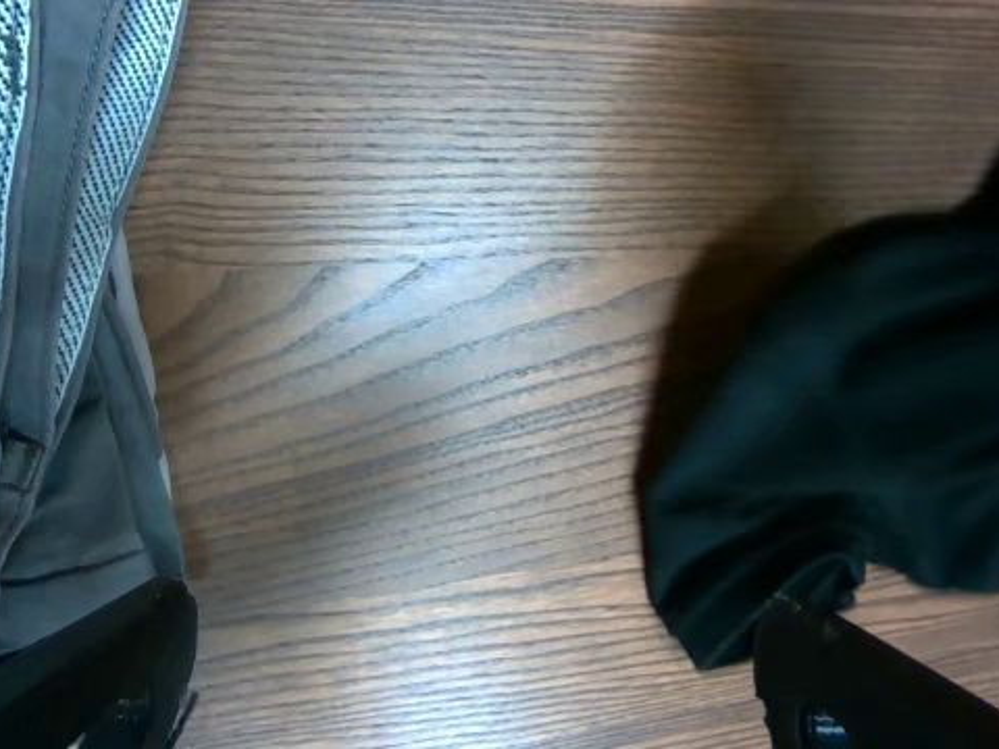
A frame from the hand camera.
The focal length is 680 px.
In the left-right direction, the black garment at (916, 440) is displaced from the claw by 18.4 centimetres right.
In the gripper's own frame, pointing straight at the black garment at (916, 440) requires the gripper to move down.
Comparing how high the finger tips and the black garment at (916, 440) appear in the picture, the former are lower.
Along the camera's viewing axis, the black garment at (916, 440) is 28.2 centimetres out.
